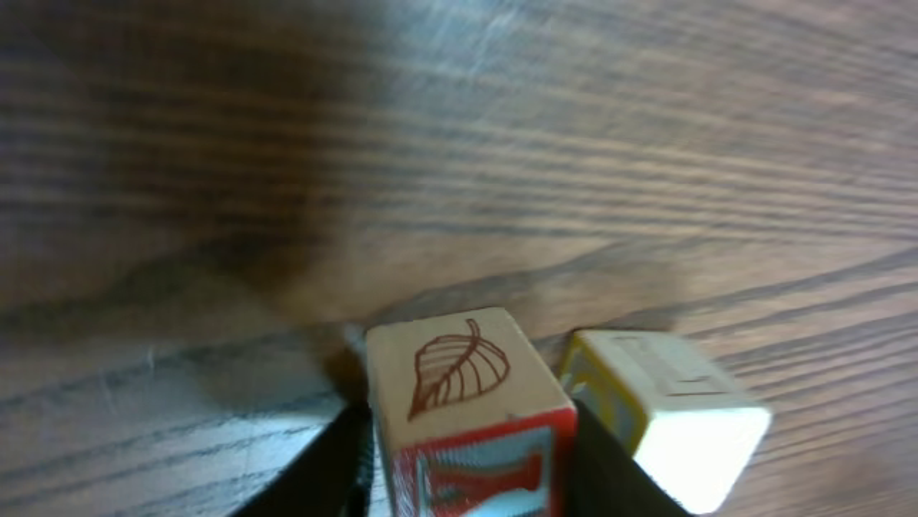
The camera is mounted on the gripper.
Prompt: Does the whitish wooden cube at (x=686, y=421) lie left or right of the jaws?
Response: right

